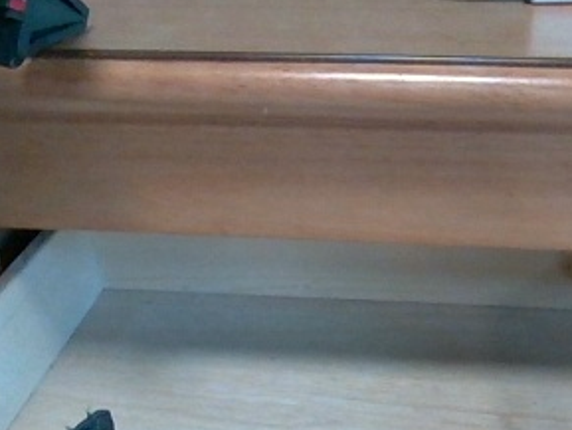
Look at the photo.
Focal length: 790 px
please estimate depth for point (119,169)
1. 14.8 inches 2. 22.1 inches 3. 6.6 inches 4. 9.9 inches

1

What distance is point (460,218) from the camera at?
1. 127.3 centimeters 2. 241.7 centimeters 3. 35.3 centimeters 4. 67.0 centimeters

3

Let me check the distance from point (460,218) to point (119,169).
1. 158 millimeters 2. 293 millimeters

1

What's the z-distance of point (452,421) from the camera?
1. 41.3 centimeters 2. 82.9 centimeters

1

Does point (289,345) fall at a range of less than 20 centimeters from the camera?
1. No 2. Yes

1

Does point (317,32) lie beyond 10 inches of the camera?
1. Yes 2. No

1

